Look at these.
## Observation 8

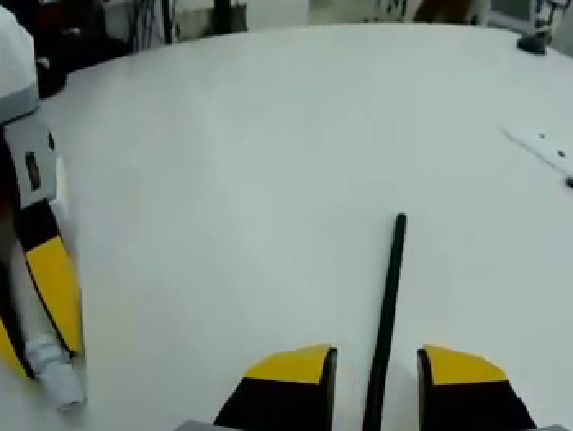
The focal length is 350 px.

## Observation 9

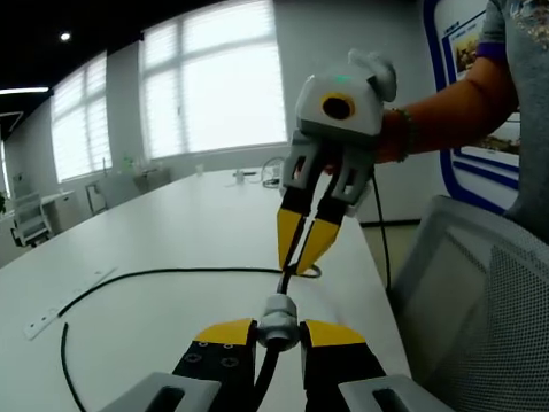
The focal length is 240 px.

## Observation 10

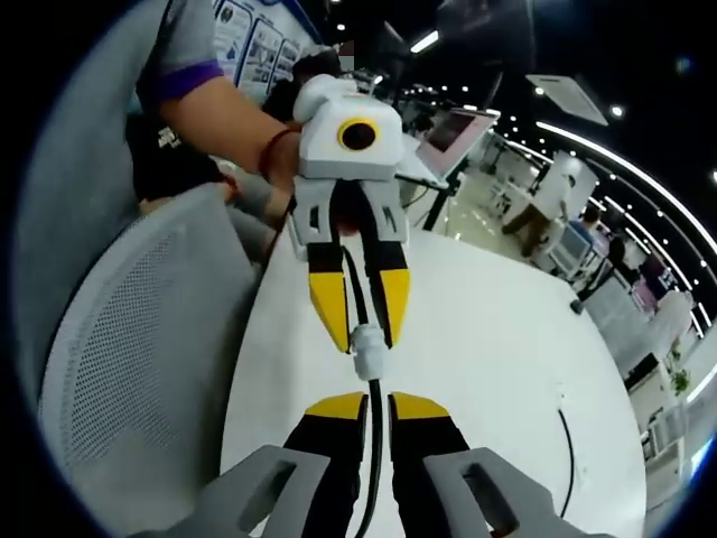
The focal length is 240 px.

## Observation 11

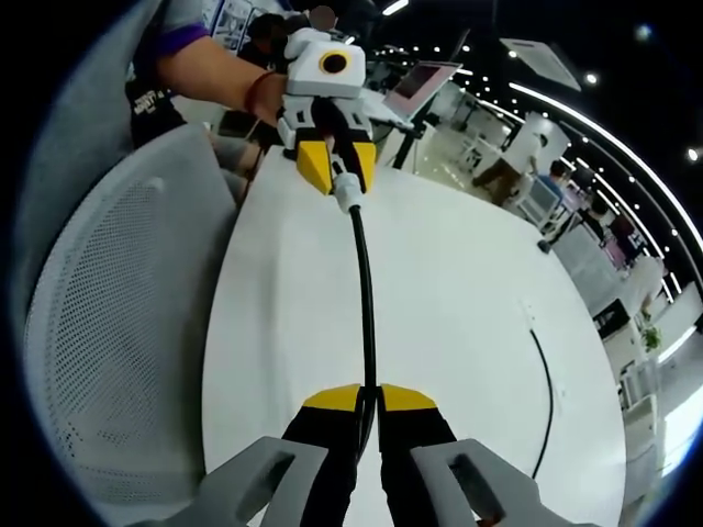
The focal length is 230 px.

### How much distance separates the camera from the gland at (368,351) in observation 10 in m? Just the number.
0.133

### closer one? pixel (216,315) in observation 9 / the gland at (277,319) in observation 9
gland at (277,319) in observation 9

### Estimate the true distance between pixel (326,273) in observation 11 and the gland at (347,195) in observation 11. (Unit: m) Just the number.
0.177

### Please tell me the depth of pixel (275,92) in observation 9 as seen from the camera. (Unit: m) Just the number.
2.396

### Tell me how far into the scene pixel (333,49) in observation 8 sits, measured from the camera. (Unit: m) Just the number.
0.473

